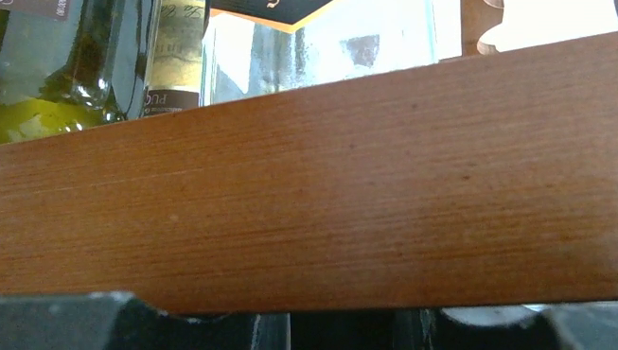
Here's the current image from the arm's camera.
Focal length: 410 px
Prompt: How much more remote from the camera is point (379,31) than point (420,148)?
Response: 4.2 cm

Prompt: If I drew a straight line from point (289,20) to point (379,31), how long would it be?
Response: 2.3 cm

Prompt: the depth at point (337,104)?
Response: 6.0 cm

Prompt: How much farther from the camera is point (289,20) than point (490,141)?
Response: 4.9 cm

